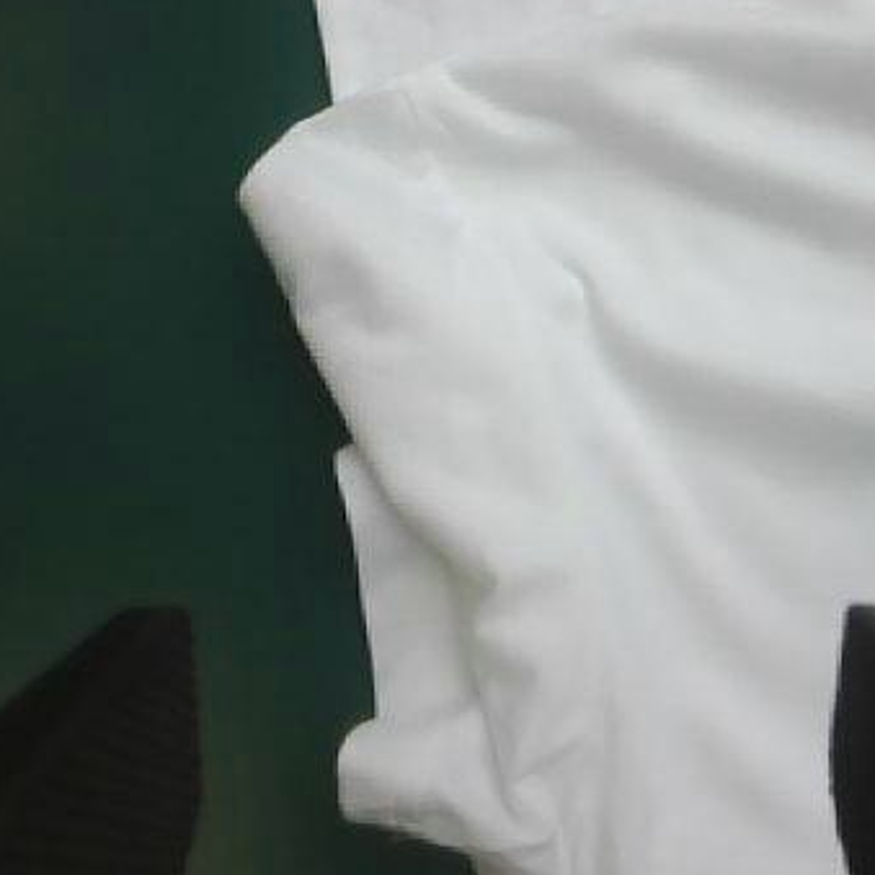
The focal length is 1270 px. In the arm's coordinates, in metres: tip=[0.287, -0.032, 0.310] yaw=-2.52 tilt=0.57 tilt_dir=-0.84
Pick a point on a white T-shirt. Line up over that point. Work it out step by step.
White T-shirt: pixel (736, 326)
Going straight down, the gripper lands at: (581, 644)
Gap right in the picture ≈ 0.046 m
Gap up in the picture ≈ 0.086 m
Picture right, in the arm's axes = (cos(yaw), sin(yaw)) = (cos(-2.52), sin(-2.52)) = (-0.813, -0.582)
Picture up, in the arm's axes = (-sin(yaw), cos(yaw)) = (0.582, -0.813)
Move = gap right × picture right + gap up × picture up = 0.046 × (-0.813, -0.582) + 0.086 × (0.582, -0.813) = (0.013, -0.097) m
Target = tip + move = (0.287, -0.032) + (0.013, -0.097) = (0.300, -0.129) m
Distance to move = √(0.013² + (-0.097)²) = 0.098 m
Lined up to begin with (within 0.02 m)? 0.098 ≥ 0.02, so no
